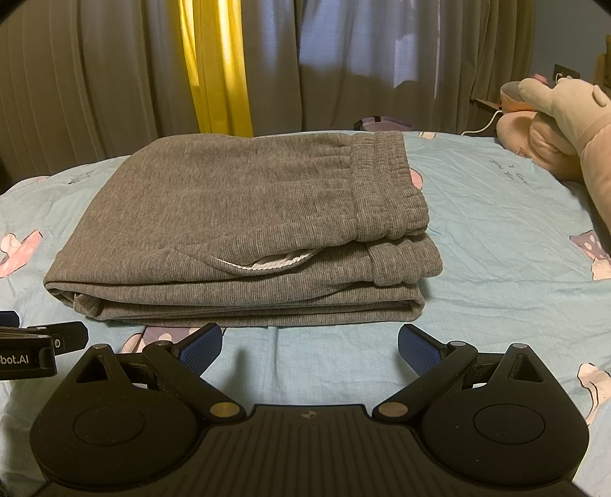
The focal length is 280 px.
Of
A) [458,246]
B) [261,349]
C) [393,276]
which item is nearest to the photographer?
[393,276]

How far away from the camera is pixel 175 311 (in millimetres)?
163

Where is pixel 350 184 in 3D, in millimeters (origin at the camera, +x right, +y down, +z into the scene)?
(21, -44, 155)

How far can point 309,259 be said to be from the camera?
14.3 centimetres

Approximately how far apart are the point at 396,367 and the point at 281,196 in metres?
0.127

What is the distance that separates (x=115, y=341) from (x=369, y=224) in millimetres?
193

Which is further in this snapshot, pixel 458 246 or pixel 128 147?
pixel 128 147

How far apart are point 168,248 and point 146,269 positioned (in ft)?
0.060

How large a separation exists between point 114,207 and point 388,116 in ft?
4.197

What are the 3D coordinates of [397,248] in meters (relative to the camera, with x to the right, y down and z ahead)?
(0.042, -0.007, 0.139)

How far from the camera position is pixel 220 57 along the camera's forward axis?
0.843 m

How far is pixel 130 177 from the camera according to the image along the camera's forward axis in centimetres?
21.0

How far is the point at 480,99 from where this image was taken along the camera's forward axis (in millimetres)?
1118

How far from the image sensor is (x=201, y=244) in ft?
0.486

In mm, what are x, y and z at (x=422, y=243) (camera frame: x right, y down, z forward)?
(56, -10, 139)

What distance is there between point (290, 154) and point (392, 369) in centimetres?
16.8

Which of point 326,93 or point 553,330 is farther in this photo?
point 326,93

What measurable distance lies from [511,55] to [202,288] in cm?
179.6

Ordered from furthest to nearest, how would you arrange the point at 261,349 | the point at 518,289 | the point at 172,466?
the point at 518,289 > the point at 261,349 > the point at 172,466

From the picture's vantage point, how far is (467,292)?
211 millimetres

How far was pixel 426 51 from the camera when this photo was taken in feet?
3.124

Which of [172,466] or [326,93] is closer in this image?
[172,466]

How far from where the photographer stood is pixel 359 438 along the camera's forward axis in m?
0.050
